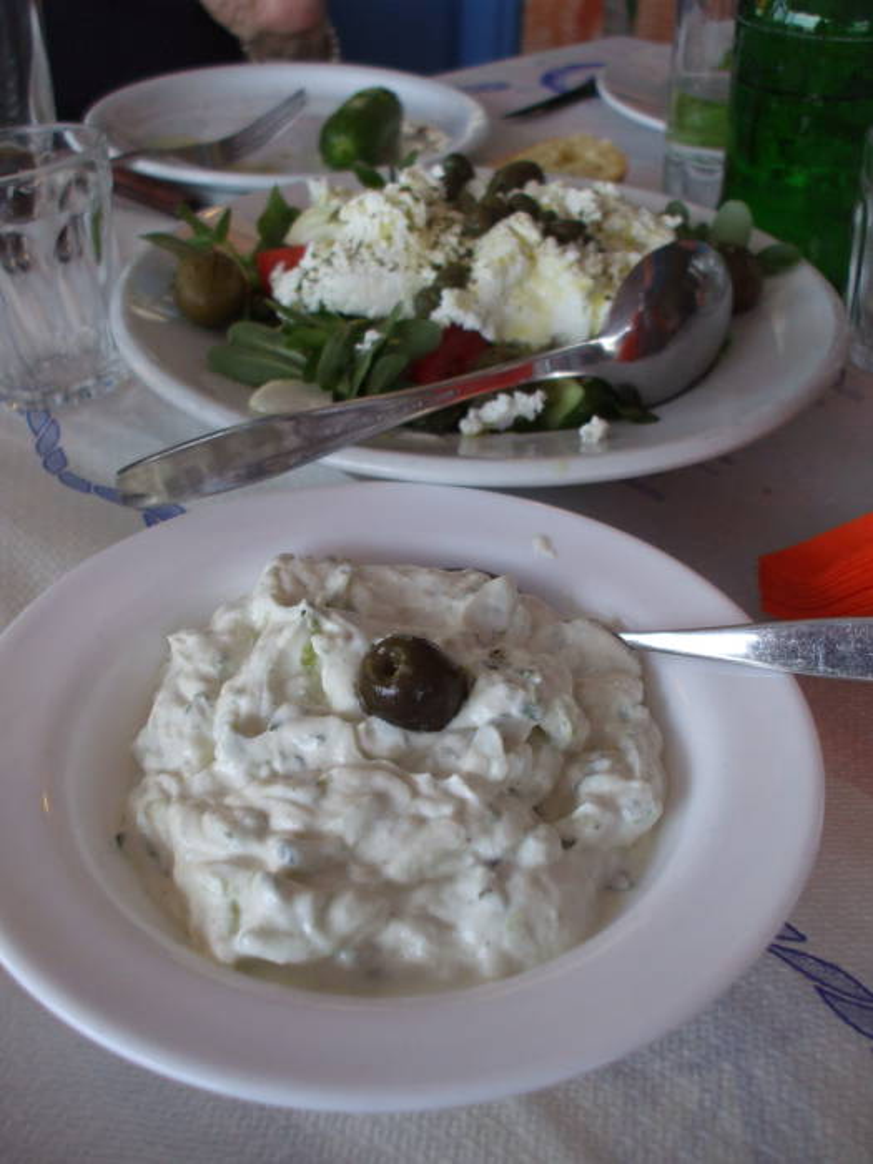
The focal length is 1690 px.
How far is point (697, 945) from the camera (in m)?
0.38
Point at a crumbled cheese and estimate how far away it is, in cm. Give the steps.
Location: (499, 261)
Endpoints: (280, 271), (665, 241)
Apparent span = √((665 − 280)² + (271 − 241)²) = 386 px
Actual span ≈ 13.4 cm
Depth = focal length × actual span ÷ apparent span = 1690 × 13.4 ÷ 386 = 58.7 cm
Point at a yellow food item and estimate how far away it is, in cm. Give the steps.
Location: (576, 157)
Endpoints: (494, 162), (626, 162)
Apparent span = 626 − 494 = 132 px
Actual span ≈ 5.9 cm
Depth = focal length × actual span ÷ apparent span = 1690 × 5.9 ÷ 132 = 75.5 cm
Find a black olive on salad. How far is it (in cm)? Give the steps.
Location: (411, 684)
Endpoints: (361, 662), (461, 704)
Apparent span = √((461 − 361)² + (704 − 662)²) = 108 px
Actual span ≈ 2.7 cm
Depth = focal length × actual span ÷ apparent span = 1690 × 2.7 ÷ 108 = 42.2 cm
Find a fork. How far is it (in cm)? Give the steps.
Location: (228, 142)
Endpoints: (113, 163), (301, 110)
Apparent span = √((301 − 113)² + (163 − 110)²) = 195 px
Actual span ≈ 9.2 cm
Depth = focal length × actual span ÷ apparent span = 1690 × 9.2 ÷ 195 = 79.7 cm
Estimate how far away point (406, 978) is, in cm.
39.2
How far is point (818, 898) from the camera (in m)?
0.43
